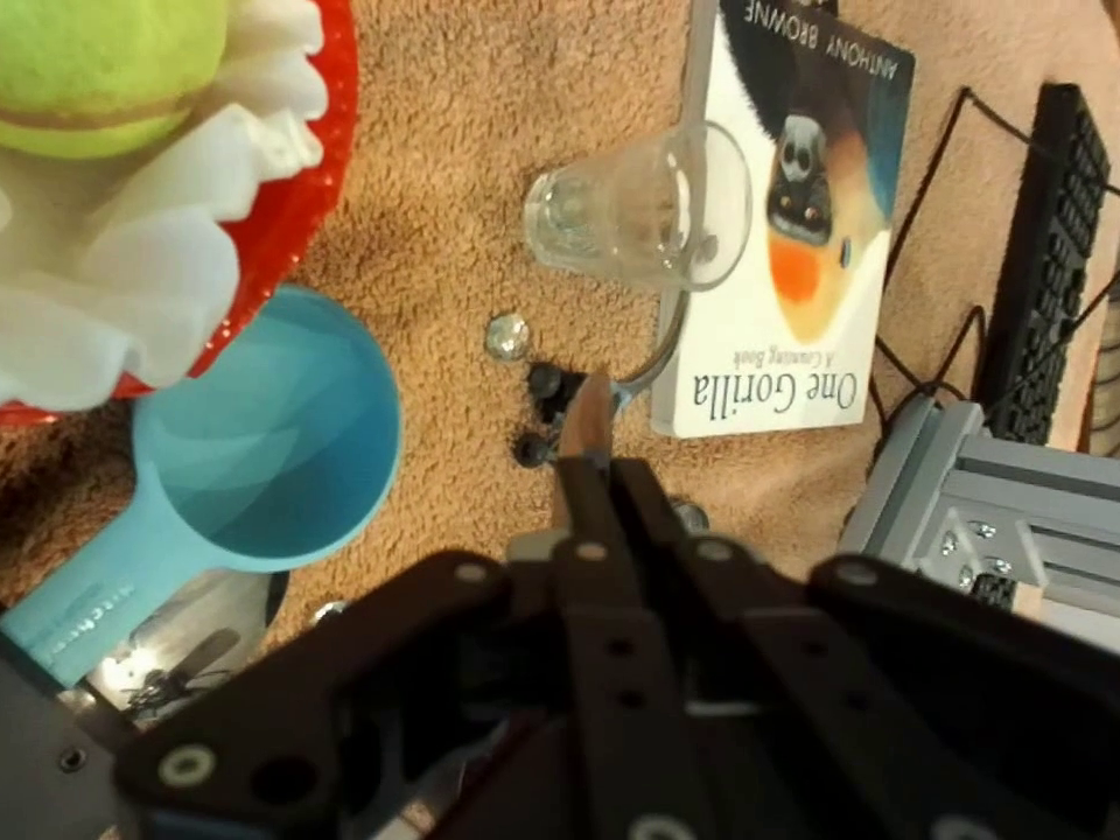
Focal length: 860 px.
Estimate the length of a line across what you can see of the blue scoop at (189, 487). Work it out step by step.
Real size ≈ 4.7 cm
Edge pixels: (133, 416), (255, 571)
Apparent size = sqrt((255 - 133)^2 + (571 - 416)^2) = 197 px
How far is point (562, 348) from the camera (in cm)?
31.9
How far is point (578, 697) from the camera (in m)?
0.088
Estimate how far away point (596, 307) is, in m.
0.327
